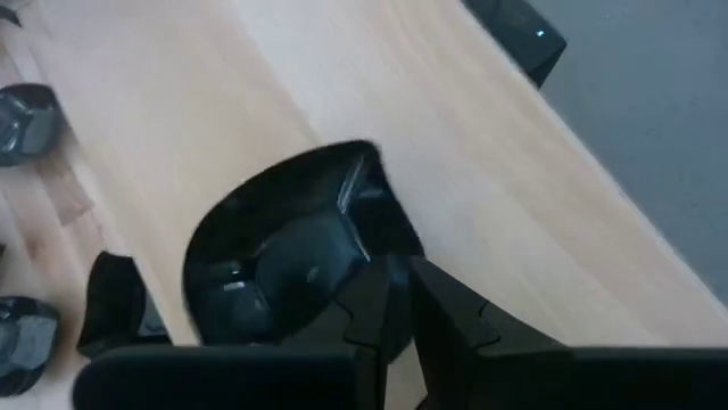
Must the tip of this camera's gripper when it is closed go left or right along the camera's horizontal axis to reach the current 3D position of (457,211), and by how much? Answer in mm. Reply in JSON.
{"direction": "right", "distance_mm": 28}

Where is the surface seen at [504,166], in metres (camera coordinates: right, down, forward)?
(0.058, -0.016, 0.150)

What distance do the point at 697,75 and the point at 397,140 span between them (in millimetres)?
1360

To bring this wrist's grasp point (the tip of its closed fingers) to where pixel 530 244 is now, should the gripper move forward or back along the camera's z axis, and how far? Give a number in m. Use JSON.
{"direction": "forward", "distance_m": 0.035}

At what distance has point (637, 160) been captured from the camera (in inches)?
41.27

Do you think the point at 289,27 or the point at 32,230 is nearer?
the point at 289,27

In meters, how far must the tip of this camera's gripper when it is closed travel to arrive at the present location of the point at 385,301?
0.034

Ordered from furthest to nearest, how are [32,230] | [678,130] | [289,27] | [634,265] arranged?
[678,130]
[32,230]
[289,27]
[634,265]

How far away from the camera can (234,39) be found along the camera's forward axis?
18.3cm

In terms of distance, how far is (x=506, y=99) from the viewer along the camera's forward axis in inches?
6.06

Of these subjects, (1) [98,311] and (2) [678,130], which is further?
(2) [678,130]

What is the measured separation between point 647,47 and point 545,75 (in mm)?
679

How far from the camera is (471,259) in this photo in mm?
147

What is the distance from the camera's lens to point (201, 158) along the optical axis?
0.176 metres

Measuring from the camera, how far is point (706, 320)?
13.0cm

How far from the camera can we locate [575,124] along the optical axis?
108.8 cm

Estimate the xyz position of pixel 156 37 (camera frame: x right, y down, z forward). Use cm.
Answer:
(-10.9, -8.9, 19.2)

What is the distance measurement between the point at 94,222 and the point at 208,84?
26.3 centimetres

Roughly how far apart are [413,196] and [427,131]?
2.9cm

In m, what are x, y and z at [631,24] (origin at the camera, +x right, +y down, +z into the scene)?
(0.816, -0.553, 1.110)

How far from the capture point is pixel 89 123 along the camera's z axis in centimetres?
19.2

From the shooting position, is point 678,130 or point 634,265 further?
point 678,130

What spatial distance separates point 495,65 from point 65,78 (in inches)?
8.78

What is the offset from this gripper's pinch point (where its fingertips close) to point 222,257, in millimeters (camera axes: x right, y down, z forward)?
(-60, -1, 19)

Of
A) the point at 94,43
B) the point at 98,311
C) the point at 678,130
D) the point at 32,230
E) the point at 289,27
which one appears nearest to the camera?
the point at 289,27

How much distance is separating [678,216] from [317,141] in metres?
1.232

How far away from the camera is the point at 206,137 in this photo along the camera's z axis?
0.583ft
